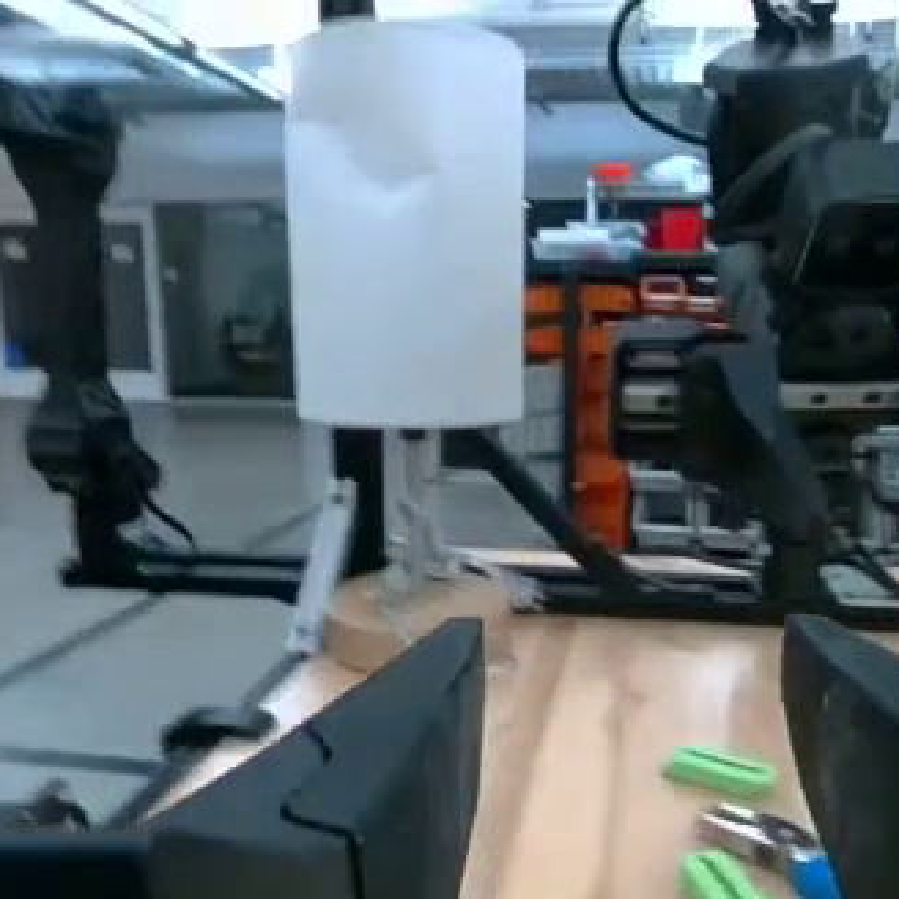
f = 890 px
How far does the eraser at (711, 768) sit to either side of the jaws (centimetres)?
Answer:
right 7.7
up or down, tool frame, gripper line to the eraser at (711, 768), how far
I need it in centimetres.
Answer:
down 24.3
